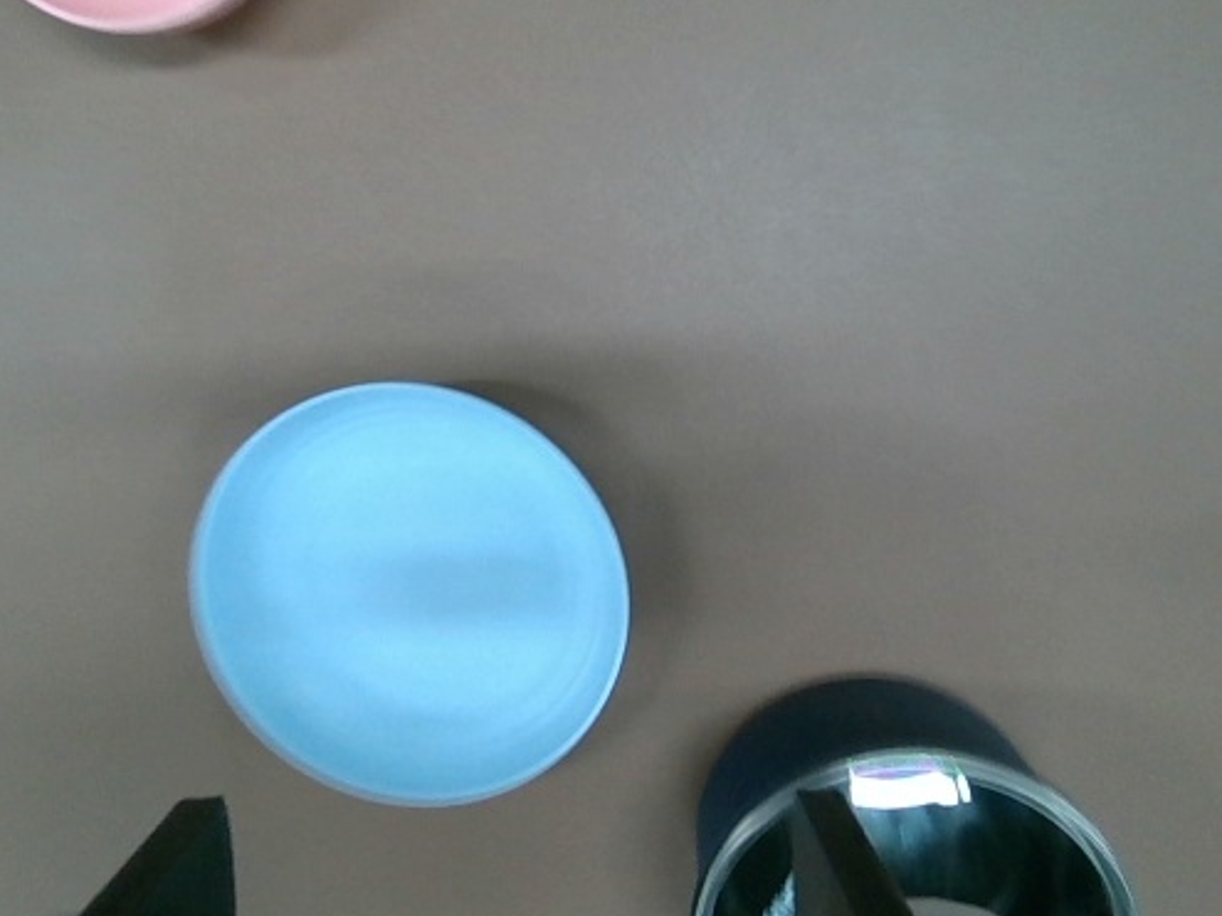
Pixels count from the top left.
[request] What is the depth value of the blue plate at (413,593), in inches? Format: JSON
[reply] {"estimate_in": 18}
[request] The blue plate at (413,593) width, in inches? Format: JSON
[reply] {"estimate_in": 8}
